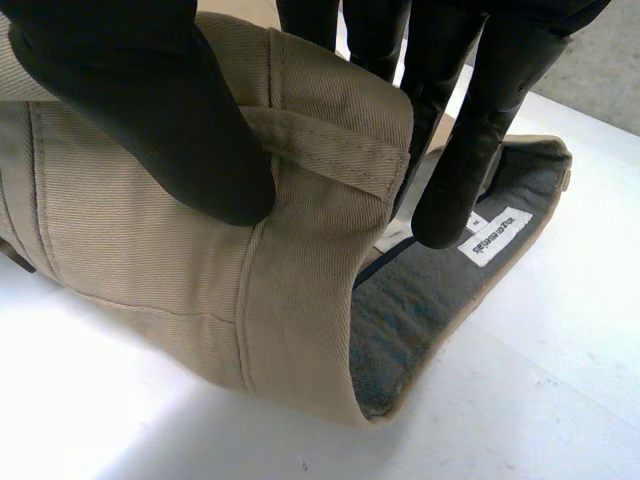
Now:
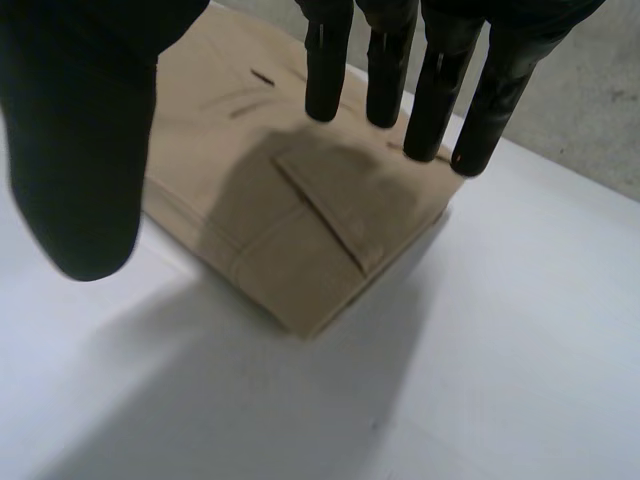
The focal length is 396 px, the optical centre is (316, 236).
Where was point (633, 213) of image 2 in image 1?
out of view
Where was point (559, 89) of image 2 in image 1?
out of view
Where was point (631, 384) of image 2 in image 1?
out of view
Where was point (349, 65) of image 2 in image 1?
hidden
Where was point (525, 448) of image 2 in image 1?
out of view
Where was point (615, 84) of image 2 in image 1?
out of view
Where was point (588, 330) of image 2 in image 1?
out of view
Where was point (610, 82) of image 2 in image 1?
out of view
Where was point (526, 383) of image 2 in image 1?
out of view
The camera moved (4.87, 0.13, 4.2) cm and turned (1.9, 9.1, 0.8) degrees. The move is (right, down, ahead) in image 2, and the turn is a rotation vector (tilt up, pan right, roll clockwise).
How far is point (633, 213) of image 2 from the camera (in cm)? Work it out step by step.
In image 1: out of view, so can't triangulate
Depth by eye ~ 48.2 cm
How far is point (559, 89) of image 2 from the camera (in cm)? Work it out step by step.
In image 1: out of view, so can't triangulate
Depth by eye ~ 52.7 cm
